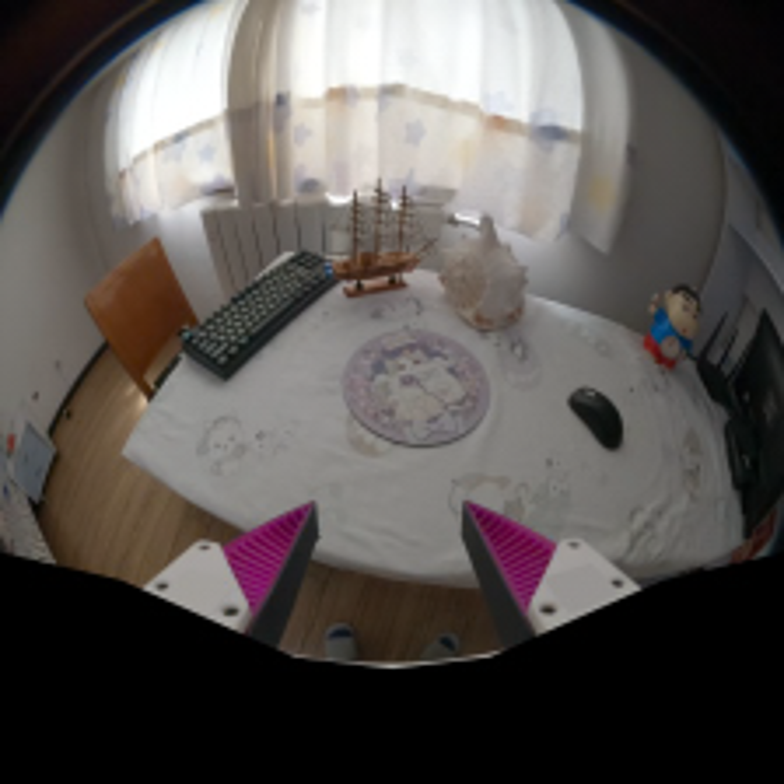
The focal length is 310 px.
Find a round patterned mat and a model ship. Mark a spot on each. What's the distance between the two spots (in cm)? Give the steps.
Round patterned mat: pixel (414, 383), depth ~ 45.8 cm
Model ship: pixel (379, 239), depth ~ 51.6 cm
Difference across the image ~ 27.2 cm
Depth difference = 51.6 - 45.8 = 5.8 cm
Distance = sqrt(difference across the image**2 + depth difference**2) = sqrt(27.2**2 + 5.8**2) = 27.8 cm
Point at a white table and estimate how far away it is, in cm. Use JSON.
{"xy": [316, 474], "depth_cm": 36.1}
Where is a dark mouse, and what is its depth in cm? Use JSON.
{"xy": [596, 418], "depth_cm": 41.1}
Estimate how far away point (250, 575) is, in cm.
8.2
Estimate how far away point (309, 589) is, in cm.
91.7
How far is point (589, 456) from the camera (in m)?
0.391
